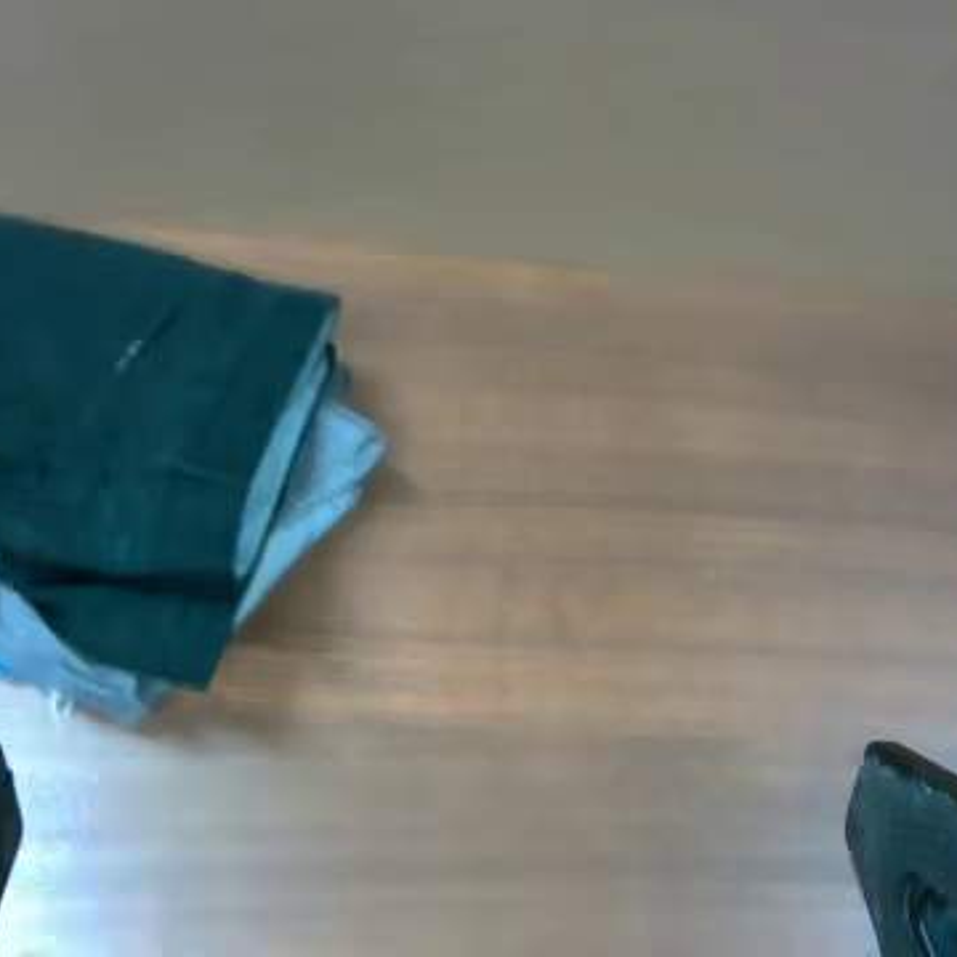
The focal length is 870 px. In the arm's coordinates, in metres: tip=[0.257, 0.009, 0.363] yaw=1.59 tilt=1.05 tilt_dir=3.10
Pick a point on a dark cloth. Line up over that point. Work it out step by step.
Dark cloth: pixel (33, 397)
Spot straight below the gripper: below the image
Gap right in the image: about -0.182 m
Gap up in the image: about 0.256 m
Image right, in the arm's axes = (cos(yaw), sin(yaw)) = (cos(1.59), sin(1.59)) = (-0.019, 1.000)
Image up, in the arm's axes = (-sin(yaw), cos(yaw)) = (-1.000, -0.019)
Move = gap right * image right + gap up * image up = -0.182 * (-0.019, 1.000) + 0.256 * (-1.000, -0.019) = (-0.253, -0.187) m
Target = tip + move = (0.257, 0.009) + (-0.253, -0.187) = (0.004, -0.178) m
Distance to move = sqrt((-0.253)^2 + (-0.187)^2) = 0.315 m
Lined up before moving (within 0.02 m)? 0.315 >= 0.02, so no
